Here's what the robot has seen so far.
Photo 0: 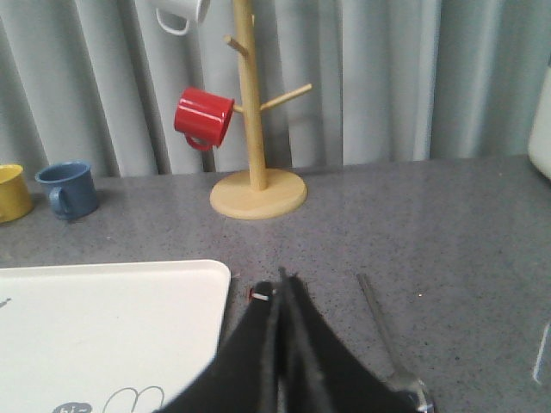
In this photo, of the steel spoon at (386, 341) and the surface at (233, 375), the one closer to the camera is the surface at (233, 375).
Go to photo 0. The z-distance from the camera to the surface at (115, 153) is 74.2 cm.
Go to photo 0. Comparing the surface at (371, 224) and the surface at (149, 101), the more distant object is the surface at (149, 101).
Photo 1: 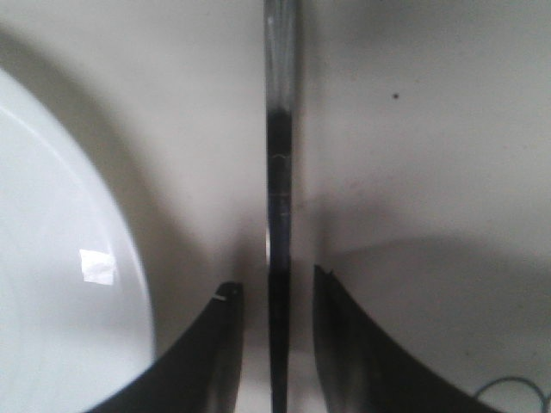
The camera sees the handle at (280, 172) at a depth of 12.2 cm.
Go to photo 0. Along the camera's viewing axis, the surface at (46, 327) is 42.5 cm out.
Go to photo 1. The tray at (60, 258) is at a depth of 12.4 cm.
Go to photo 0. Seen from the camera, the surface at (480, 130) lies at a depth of 70.3 cm.
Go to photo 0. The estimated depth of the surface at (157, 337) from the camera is 40.9 cm.
